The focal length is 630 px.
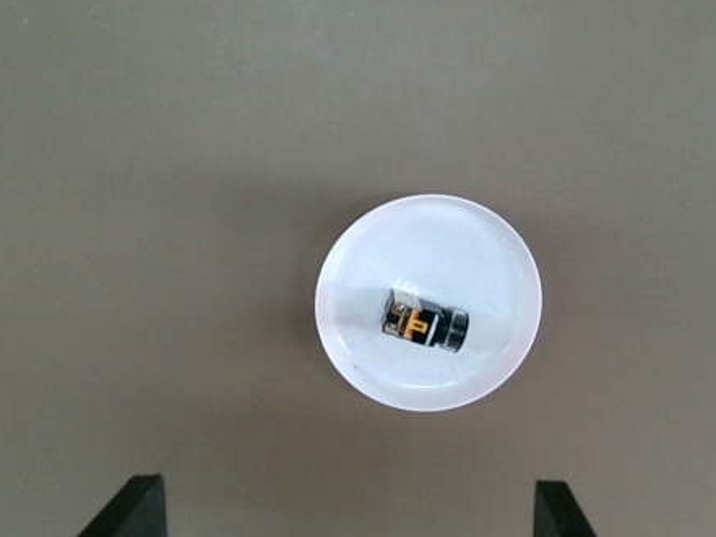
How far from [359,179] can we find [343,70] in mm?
84

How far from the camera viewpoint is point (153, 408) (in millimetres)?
552

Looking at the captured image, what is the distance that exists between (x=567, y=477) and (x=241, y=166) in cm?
39.9

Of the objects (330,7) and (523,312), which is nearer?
(330,7)

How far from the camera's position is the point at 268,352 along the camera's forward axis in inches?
21.22

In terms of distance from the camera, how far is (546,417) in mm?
551

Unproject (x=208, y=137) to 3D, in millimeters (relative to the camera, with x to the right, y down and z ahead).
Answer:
(-115, -102, 495)

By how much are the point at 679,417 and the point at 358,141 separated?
0.378 meters

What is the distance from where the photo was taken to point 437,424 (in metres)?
0.554

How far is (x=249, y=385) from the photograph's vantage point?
0.546m

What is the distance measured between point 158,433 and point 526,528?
0.346 m

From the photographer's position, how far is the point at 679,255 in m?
0.514

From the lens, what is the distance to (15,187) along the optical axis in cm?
50.7

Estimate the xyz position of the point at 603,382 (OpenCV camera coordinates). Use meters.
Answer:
(0.217, 0.101, 0.542)

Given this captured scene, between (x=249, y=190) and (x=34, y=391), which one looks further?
(x=34, y=391)

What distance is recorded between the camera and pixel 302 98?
487 millimetres

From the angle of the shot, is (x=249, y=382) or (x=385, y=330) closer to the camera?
(x=385, y=330)

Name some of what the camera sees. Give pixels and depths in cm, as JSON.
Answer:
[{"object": "orange switch", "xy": [424, 323], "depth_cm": 49.4}, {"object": "small pale pink plate", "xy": [434, 234], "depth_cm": 50.8}]
